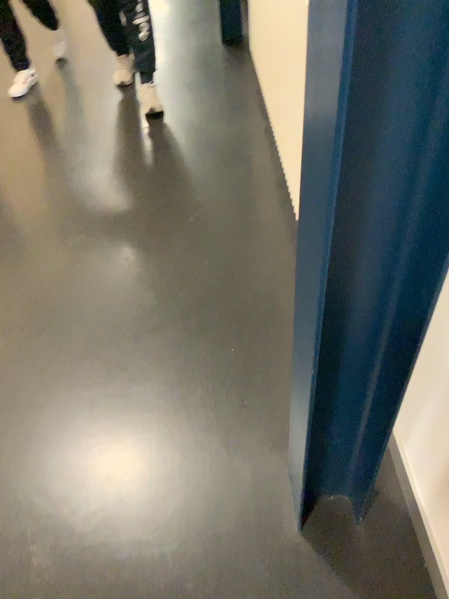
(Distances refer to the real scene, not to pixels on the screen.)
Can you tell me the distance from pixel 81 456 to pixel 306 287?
99 centimetres

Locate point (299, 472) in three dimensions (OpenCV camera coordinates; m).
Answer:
(0.15, 0.36, 1.00)

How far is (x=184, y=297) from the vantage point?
71.1 inches

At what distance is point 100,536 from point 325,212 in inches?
41.4

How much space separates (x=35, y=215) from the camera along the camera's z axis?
226 cm

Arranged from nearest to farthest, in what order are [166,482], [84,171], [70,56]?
[166,482] → [84,171] → [70,56]

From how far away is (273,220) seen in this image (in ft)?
6.88

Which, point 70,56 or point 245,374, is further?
point 70,56

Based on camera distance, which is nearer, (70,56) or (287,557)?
(287,557)

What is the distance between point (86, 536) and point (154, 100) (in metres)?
2.41

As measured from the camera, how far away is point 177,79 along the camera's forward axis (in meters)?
3.18

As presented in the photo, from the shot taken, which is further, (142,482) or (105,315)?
(105,315)

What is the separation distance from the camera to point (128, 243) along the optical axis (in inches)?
80.5

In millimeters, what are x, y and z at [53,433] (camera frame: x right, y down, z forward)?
(-499, 411, 1459)

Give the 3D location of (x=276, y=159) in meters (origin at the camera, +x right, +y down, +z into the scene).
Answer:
(0.26, -0.65, 2.41)

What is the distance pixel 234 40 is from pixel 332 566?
3394 millimetres

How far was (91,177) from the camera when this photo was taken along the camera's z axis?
2.43m

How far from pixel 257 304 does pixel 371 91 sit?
1263mm

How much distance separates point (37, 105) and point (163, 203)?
1474 mm

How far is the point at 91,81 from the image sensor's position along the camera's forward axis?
129 inches

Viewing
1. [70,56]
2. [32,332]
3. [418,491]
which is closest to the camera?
[418,491]

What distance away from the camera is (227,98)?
2.94 meters

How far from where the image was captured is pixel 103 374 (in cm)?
160
